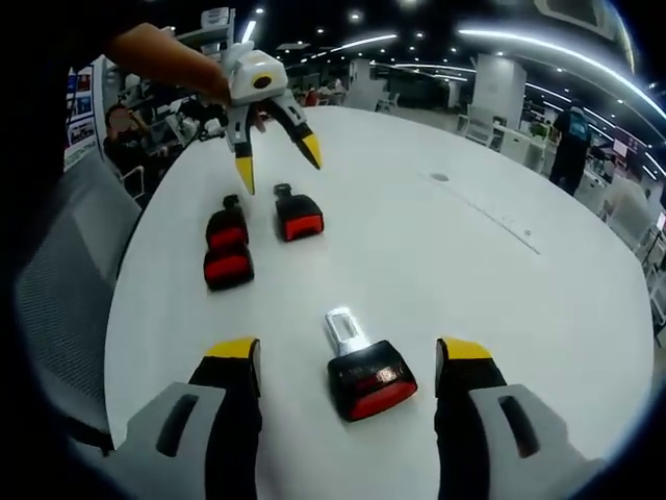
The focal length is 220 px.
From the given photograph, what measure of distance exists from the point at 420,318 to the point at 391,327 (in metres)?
0.029

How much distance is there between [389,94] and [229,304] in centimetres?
549.6

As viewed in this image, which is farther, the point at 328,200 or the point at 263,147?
the point at 263,147

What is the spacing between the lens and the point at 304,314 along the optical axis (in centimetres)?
18.5

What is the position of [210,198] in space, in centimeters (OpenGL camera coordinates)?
(-24.4, 9.4, -36.1)

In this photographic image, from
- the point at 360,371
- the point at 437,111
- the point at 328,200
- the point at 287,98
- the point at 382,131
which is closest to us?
the point at 360,371

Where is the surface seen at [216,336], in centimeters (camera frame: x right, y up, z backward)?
(-10.7, -7.8, -16.0)

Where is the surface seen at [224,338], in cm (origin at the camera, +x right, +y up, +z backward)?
(-9.9, -7.8, -16.1)

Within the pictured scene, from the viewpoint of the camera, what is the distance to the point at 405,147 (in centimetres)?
58.8

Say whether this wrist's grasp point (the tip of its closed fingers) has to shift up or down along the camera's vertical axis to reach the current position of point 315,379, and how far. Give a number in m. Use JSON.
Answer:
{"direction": "down", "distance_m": 0.034}

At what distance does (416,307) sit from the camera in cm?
18.9

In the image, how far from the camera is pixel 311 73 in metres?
4.223

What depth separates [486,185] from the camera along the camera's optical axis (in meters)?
0.421

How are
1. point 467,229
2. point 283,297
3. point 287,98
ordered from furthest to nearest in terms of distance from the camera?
point 467,229
point 287,98
point 283,297

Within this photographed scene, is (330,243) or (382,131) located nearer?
(330,243)

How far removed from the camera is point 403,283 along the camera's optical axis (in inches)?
8.34

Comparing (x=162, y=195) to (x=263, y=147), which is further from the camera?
(x=263, y=147)

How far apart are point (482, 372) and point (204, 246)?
12.04 inches

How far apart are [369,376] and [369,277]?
11.3 cm

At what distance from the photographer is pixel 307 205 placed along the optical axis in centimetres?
26.4

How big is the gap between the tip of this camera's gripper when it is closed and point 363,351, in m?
0.017

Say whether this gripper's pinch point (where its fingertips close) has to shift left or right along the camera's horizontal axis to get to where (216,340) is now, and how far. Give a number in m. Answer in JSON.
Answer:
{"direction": "left", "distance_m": 0.110}

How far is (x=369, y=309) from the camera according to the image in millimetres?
189

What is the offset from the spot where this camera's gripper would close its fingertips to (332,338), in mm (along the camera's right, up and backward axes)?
(-9, -11, -42)

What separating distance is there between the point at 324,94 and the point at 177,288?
4970 mm

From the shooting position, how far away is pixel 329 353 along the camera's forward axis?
0.157 meters

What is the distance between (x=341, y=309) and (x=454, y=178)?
41.0cm
